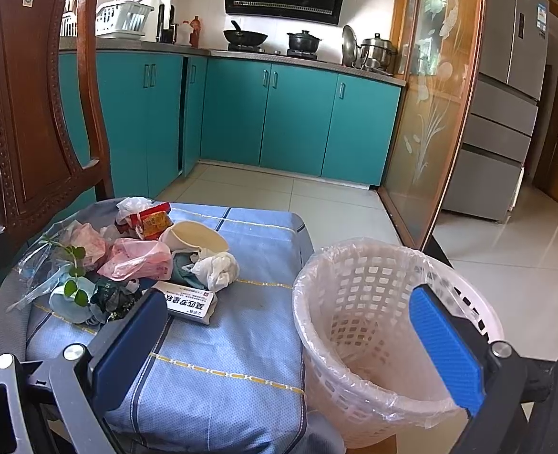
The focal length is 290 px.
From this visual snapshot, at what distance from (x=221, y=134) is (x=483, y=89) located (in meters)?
1.751

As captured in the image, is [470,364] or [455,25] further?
[455,25]

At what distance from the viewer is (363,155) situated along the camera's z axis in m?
1.844

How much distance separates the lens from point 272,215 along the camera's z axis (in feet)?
1.882

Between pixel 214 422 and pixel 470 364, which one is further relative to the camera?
pixel 214 422

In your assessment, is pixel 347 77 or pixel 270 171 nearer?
pixel 347 77

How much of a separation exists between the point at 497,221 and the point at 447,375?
2.416 metres

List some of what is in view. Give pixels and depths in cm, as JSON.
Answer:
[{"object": "lined basket", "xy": [370, 326], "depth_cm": 45.3}]

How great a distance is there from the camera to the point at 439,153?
112.1 centimetres

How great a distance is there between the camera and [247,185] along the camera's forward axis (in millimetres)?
1767

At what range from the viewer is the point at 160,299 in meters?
0.106

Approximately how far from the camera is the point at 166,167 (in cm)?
144.5

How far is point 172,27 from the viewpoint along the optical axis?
1233 mm

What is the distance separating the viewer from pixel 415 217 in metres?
1.334

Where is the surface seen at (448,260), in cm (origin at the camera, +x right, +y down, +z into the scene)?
(85.5, 18.3, 131.0)

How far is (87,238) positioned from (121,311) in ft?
0.447

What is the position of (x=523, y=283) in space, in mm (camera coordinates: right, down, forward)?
(1337, 343, 1179)

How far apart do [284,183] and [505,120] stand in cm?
158.6
